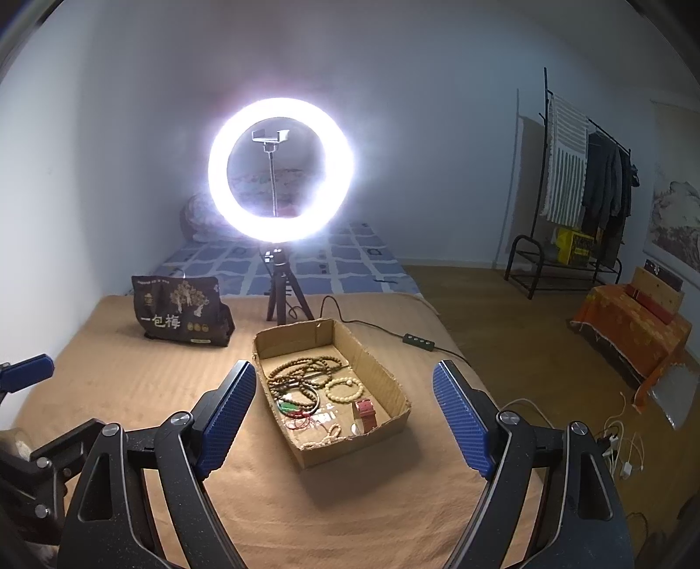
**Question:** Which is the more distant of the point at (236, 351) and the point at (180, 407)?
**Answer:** the point at (236, 351)

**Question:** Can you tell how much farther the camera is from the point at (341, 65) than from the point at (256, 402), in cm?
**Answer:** 86.2 cm

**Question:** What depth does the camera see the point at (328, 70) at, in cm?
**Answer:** 126.3 cm

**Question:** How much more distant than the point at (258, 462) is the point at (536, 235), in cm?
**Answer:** 145.0 cm

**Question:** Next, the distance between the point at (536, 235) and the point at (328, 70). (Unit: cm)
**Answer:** 194.9 cm

